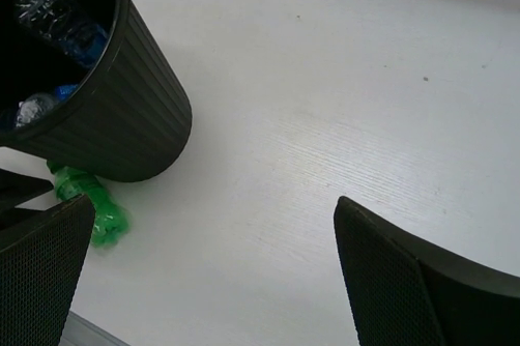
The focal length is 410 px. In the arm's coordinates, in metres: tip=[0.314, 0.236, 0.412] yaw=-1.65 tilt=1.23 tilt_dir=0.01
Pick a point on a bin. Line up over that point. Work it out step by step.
Bin: pixel (121, 128)
Where the gripper would land: (303, 270)
Error right in the image ≈ -0.172 m
Error up in the image ≈ 0.139 m
Image right, in the arm's axes = (cos(yaw), sin(yaw)) = (cos(-1.65), sin(-1.65)) = (-0.079, -0.997)
Image up, in the arm's axes = (-sin(yaw), cos(yaw)) = (0.997, -0.079)
Move = error right * image right + error up * image up = -0.172 * (-0.079, -0.997) + 0.139 * (0.997, -0.079) = (0.152, 0.161) m
Goal = tip + move = (0.314, 0.236) + (0.152, 0.161) = (0.466, 0.397) m
Length of the move = sqrt(0.152^2 + 0.161^2) = 0.221 m
Lined up before the move (within 0.02 m)? 0.221 >= 0.02, so no
